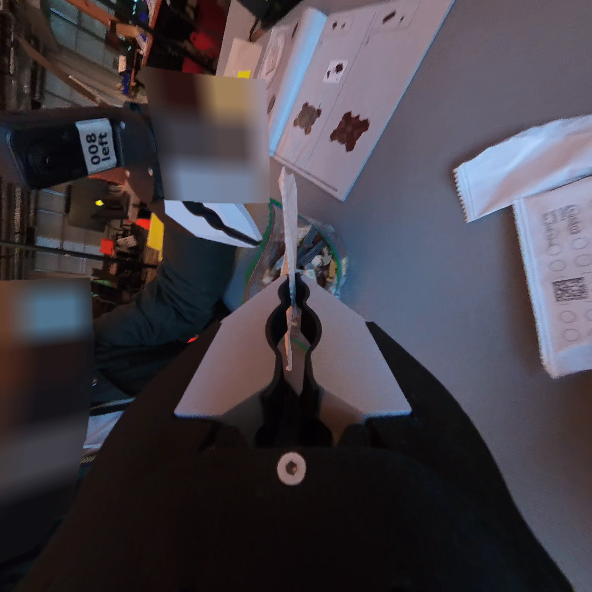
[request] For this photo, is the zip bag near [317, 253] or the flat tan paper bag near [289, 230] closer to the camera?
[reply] the flat tan paper bag
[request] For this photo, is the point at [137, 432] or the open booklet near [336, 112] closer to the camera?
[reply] the point at [137, 432]
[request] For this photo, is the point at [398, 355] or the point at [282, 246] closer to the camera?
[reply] the point at [398, 355]
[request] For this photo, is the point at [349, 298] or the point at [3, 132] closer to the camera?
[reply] the point at [3, 132]
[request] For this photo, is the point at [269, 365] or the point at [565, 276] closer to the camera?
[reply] the point at [269, 365]
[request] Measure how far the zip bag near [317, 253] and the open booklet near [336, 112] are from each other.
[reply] about 17.9 centimeters
